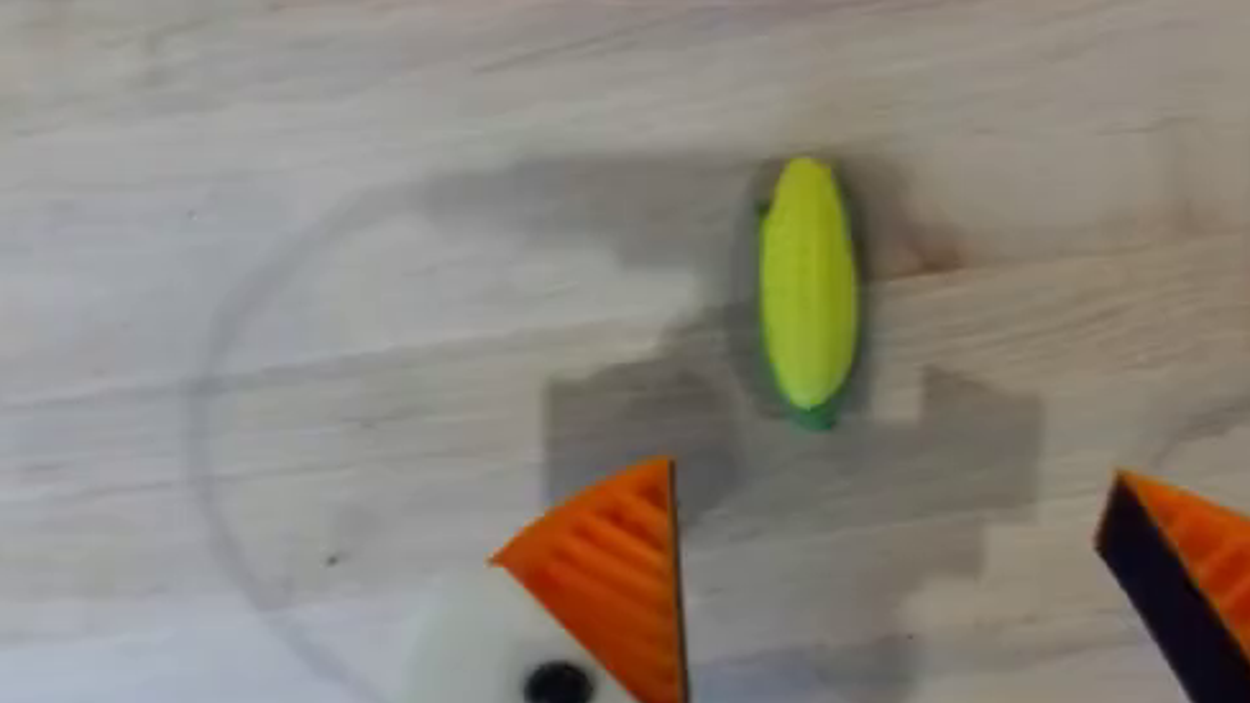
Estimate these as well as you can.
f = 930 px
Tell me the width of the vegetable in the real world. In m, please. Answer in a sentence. It measures about 0.035 metres.
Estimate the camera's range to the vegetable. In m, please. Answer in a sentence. I'd say 0.314 metres.
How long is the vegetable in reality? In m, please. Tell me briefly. 0.091 metres or so.
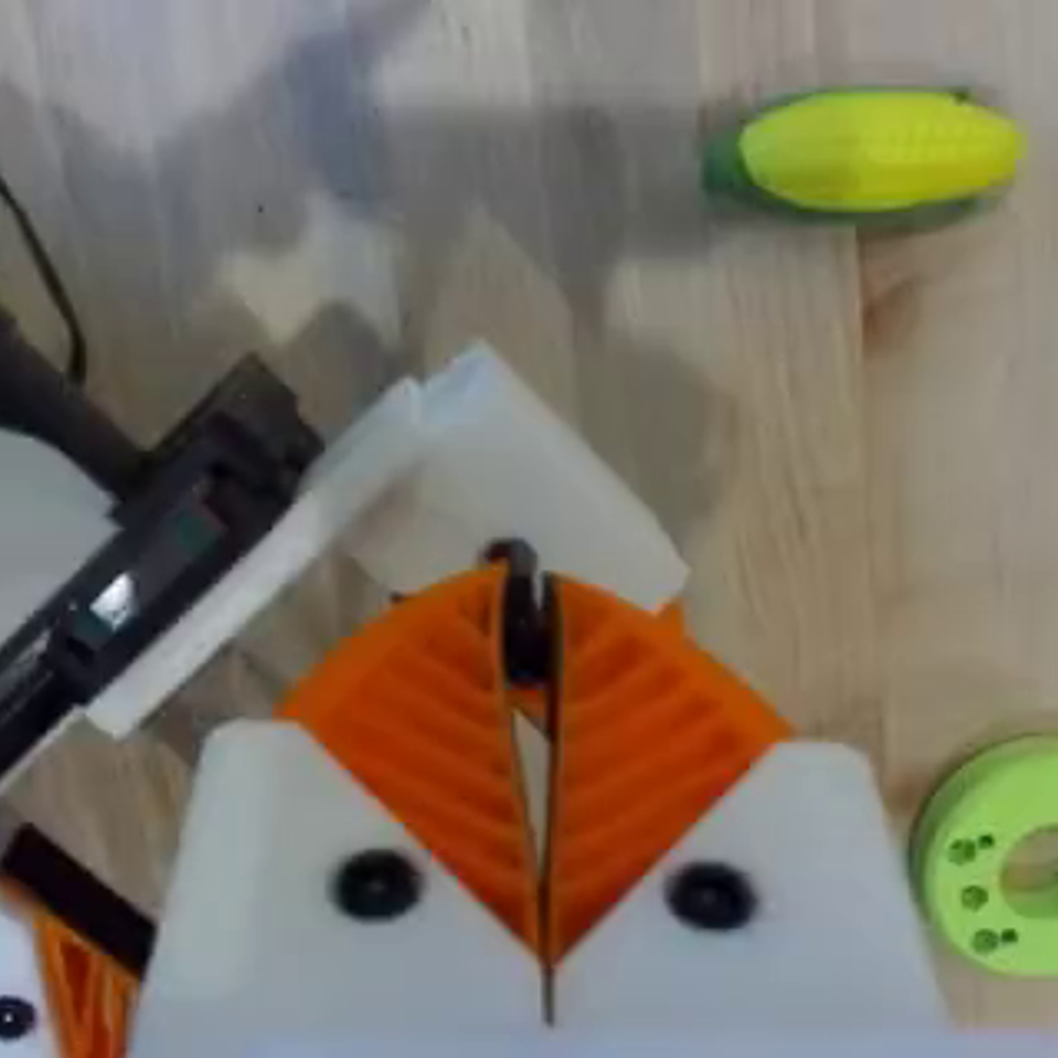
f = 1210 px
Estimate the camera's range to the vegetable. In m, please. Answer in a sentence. I'd say 0.335 metres.
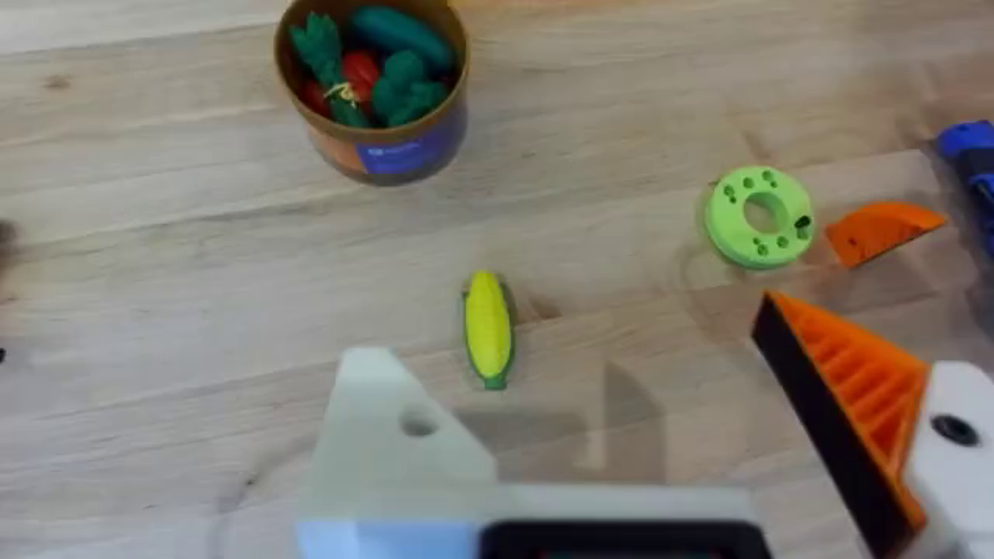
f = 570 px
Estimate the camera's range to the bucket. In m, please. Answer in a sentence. I'd say 0.431 metres.
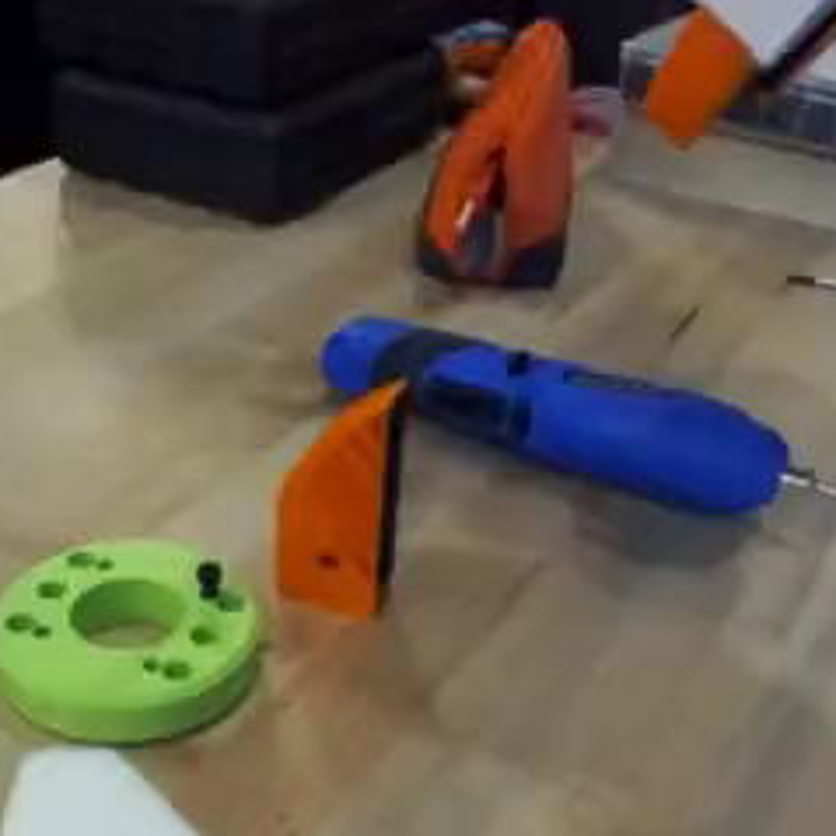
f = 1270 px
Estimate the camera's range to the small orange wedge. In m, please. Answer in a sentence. I'd say 0.437 metres.
